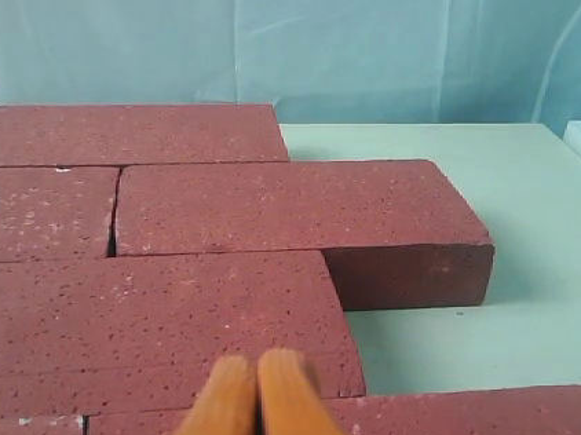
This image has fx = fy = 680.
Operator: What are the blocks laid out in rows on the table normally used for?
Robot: They are normally used for building walls or paving paths.
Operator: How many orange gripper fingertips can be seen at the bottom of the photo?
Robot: Two
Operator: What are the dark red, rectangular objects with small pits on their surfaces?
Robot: Red bricks
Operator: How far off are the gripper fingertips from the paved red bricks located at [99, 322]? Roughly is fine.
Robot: 24 cm
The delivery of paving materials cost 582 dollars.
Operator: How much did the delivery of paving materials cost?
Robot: 582 dollars
